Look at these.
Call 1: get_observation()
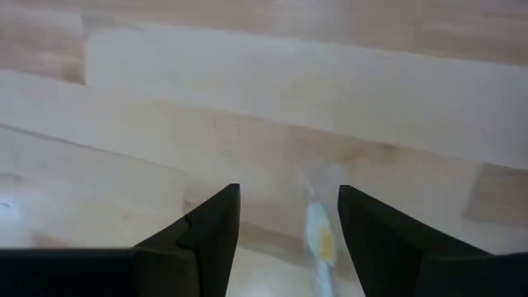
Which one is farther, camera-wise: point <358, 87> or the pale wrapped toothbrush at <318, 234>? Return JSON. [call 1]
{"estimate": "pale wrapped toothbrush at <318, 234>"}
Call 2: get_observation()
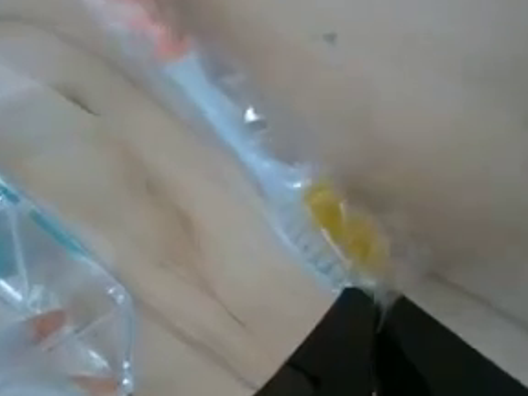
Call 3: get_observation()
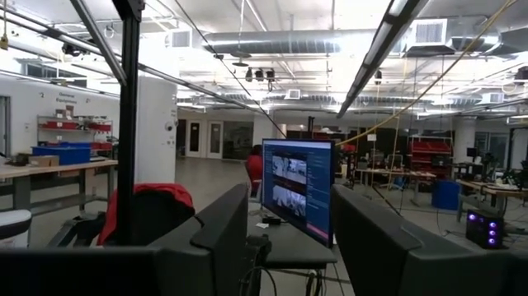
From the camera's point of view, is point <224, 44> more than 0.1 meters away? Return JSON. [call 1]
{"estimate": true}
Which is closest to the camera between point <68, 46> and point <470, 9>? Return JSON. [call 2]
{"estimate": "point <470, 9>"}
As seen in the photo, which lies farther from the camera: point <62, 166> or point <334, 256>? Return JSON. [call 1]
{"estimate": "point <62, 166>"}
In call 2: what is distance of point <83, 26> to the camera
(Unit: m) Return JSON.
{"estimate_m": 0.151}
